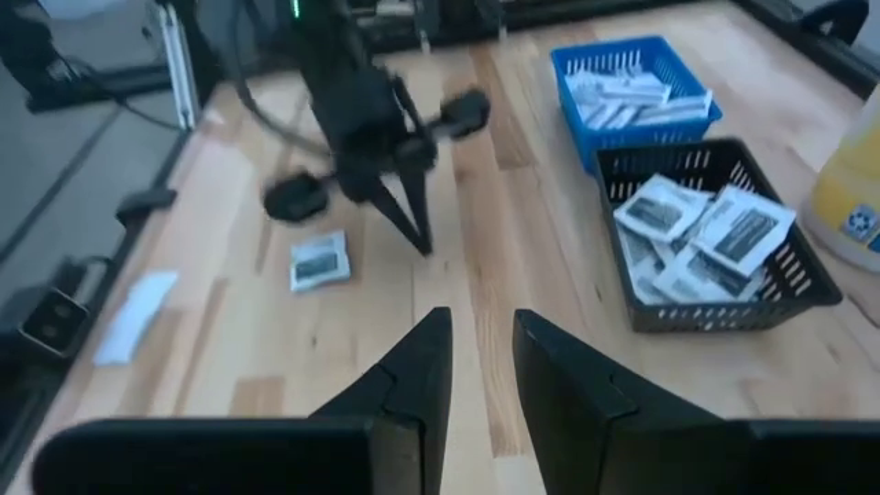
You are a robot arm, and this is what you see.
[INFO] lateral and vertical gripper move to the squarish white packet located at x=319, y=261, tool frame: 0.12 meters to the left; 0.09 meters down
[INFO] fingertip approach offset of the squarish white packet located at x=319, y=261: 0.26 meters
